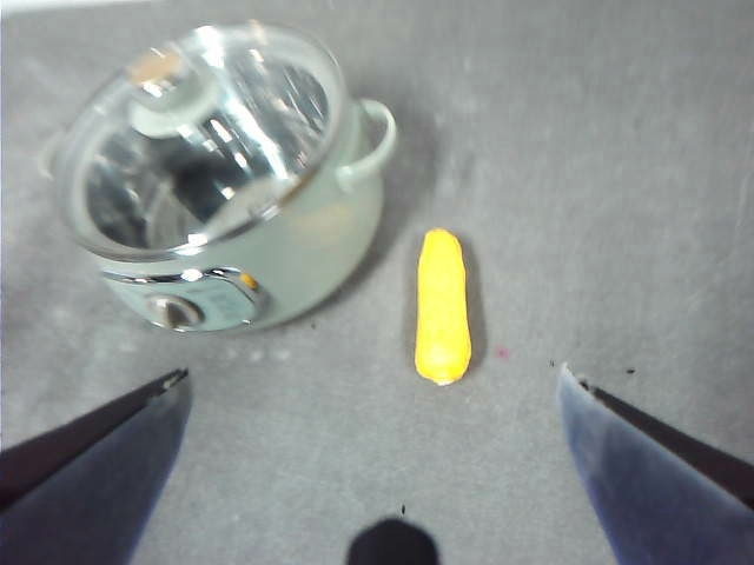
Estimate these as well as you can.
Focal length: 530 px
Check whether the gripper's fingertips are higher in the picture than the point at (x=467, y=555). Yes.
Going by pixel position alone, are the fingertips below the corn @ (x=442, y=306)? Yes.
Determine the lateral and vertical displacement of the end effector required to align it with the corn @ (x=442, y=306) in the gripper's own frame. Right 4.1cm, down 9.0cm.
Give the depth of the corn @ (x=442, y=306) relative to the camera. 39.7cm.
